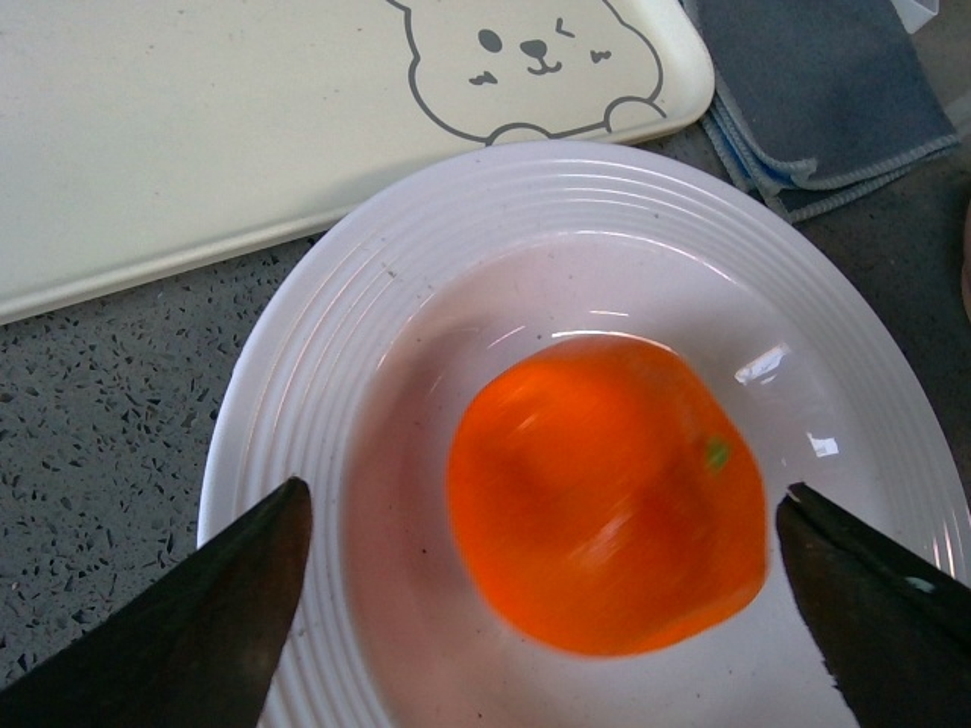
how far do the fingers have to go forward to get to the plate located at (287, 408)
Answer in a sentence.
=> Along where the gripper points, the separation between its tips and the plate located at (287, 408) is 3.7 cm.
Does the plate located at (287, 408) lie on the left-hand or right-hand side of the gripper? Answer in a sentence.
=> Relative to my fingers, the plate located at (287, 408) is on my left.
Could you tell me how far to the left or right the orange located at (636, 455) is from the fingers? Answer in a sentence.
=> To line the gripper up with the orange located at (636, 455), it needs to move 2.2 cm to the right.
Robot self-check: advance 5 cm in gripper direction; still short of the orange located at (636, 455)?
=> Nope
